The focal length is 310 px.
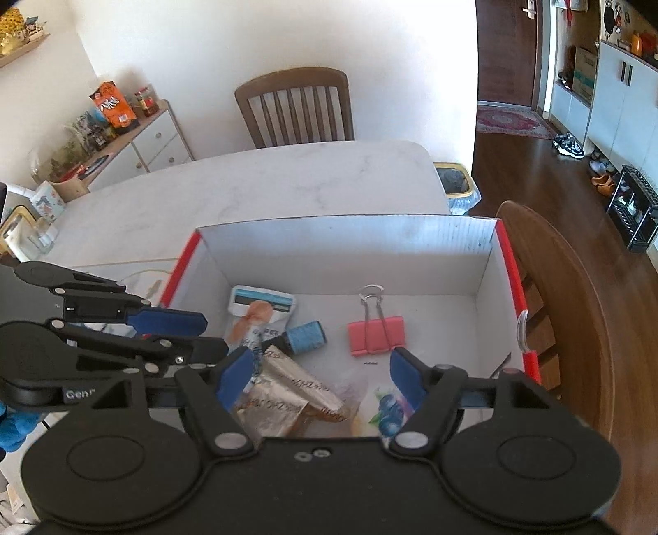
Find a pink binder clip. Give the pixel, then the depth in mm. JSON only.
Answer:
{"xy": [376, 333], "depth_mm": 275}

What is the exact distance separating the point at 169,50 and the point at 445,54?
1.09 m

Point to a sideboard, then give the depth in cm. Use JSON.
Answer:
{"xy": [155, 136], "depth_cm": 104.6}

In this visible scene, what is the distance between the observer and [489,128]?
1902 mm

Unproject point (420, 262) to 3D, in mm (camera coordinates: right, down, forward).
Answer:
(90, -18, 273)

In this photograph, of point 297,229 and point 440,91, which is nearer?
point 297,229

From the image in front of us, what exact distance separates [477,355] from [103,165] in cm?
117.3

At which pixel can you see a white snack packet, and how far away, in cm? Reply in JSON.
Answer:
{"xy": [281, 315], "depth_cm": 32.3}

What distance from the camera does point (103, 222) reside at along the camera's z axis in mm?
583

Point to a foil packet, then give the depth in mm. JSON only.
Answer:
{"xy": [283, 391], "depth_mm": 235}

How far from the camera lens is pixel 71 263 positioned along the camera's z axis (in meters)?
0.52

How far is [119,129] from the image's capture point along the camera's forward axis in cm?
98.1

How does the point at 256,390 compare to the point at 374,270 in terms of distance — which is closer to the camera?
the point at 256,390

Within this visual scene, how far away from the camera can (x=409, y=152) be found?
1.598 ft

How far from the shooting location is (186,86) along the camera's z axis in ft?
3.36

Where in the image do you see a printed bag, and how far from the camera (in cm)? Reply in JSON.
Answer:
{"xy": [387, 408], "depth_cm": 20.6}

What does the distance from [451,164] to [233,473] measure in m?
1.38

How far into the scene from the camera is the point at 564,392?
22.8 cm

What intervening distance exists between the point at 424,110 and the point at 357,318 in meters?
1.07

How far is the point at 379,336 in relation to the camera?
0.905ft

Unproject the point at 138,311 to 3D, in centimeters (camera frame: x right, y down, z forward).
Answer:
(-11.8, 1.9, 16.9)

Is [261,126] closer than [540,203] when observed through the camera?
Yes

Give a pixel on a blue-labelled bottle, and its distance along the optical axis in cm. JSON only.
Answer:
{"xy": [302, 337], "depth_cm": 28.4}
